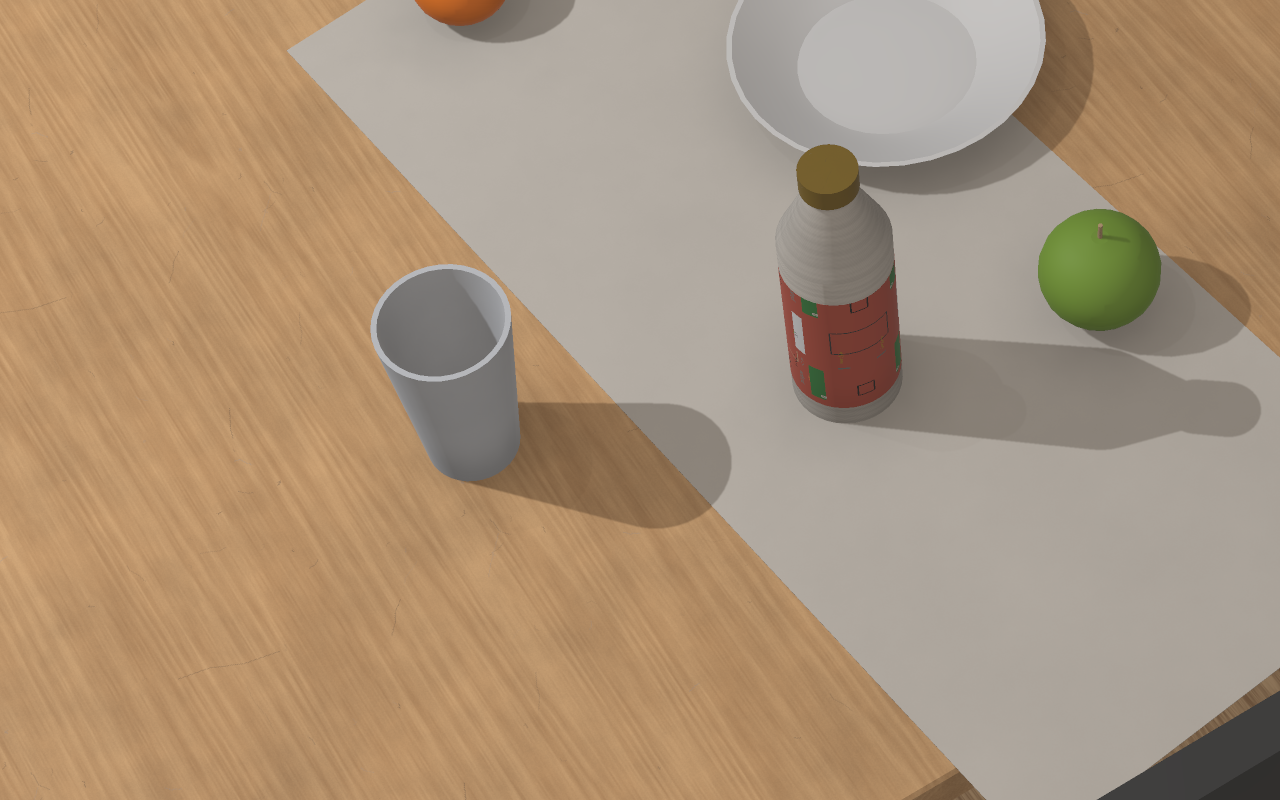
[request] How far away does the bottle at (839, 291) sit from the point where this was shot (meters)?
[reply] 1.60
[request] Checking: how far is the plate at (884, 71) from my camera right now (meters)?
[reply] 1.82
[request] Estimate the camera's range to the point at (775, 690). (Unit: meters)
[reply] 1.62
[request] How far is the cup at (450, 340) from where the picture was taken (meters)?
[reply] 1.69
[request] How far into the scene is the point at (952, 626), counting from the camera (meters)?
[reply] 1.63
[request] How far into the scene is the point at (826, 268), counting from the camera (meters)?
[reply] 1.60
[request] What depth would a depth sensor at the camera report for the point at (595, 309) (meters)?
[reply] 1.76
